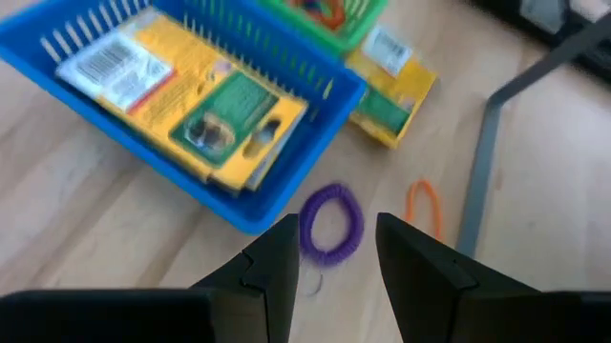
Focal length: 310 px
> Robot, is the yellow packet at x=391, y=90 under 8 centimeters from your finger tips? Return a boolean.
False
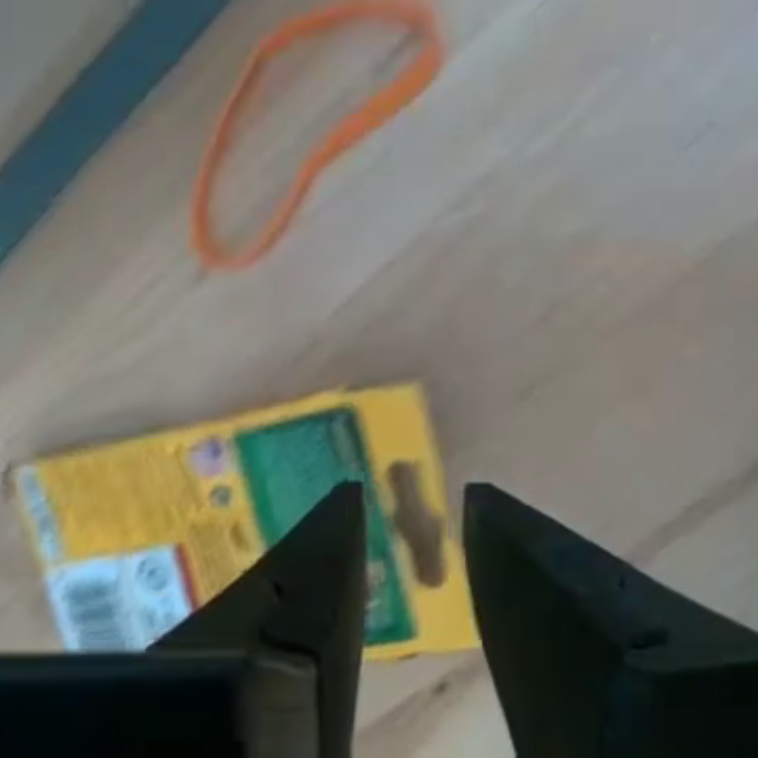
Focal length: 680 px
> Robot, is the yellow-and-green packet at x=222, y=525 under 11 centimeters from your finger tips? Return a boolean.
True
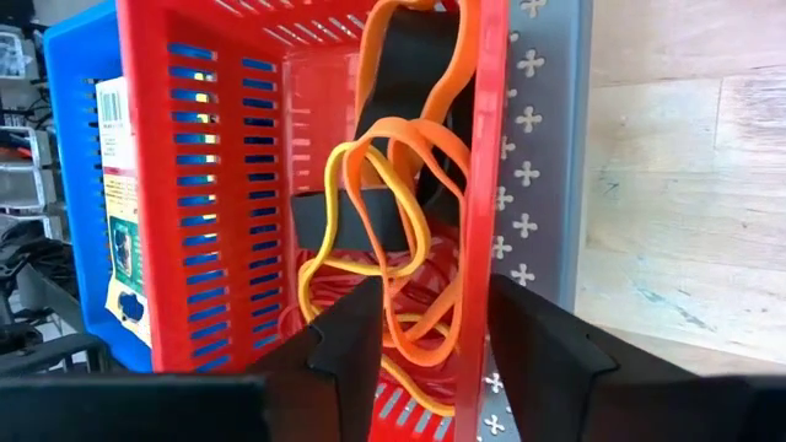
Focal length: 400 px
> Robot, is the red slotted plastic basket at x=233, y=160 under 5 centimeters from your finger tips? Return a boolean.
False
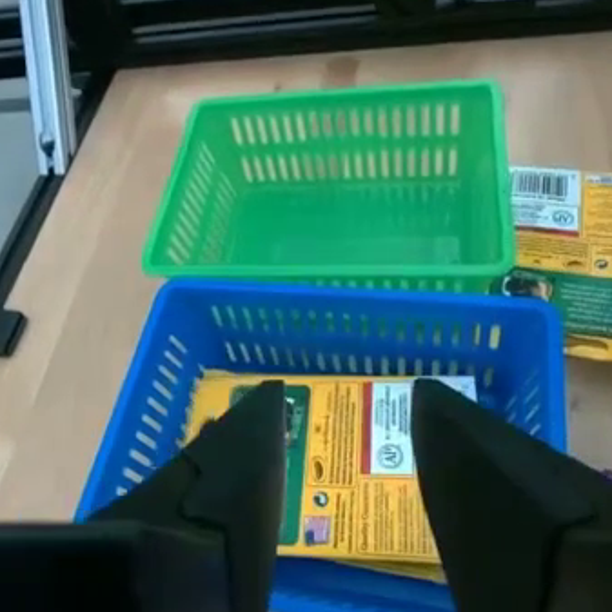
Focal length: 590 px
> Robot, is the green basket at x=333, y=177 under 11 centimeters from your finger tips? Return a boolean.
False
